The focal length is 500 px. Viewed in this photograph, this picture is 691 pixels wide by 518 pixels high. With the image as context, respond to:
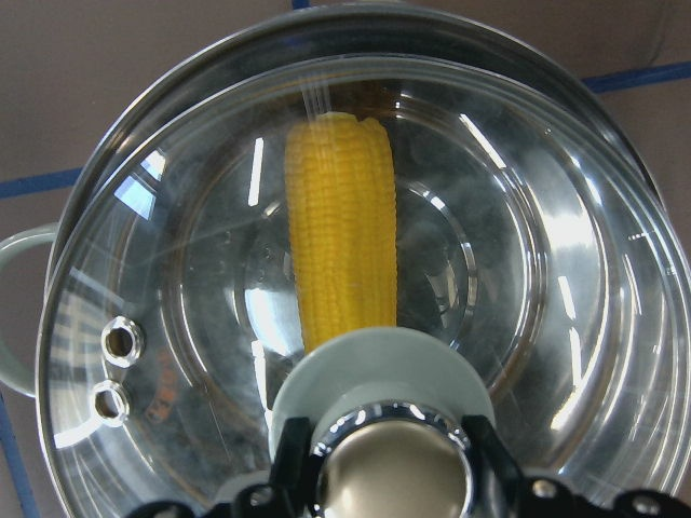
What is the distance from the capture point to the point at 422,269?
0.937ft

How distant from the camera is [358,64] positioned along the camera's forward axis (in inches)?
6.87

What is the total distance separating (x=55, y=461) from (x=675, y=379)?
0.228 m

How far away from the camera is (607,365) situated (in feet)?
0.702

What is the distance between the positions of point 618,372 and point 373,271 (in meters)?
0.112

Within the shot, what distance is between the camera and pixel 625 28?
0.298 metres

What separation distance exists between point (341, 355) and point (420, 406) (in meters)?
0.026

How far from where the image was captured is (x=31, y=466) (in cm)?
33.3

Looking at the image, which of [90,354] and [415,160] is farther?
[415,160]

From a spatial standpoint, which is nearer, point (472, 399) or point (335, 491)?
point (335, 491)

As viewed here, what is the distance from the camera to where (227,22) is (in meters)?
0.289

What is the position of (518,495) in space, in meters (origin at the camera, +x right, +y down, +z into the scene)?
(0.037, 0.053, 0.110)

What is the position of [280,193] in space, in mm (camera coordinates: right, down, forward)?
(-34, -29, 233)

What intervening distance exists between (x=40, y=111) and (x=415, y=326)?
255mm

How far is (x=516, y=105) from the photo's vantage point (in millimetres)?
186

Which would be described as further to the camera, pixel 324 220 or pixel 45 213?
pixel 45 213

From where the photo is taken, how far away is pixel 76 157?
299 mm

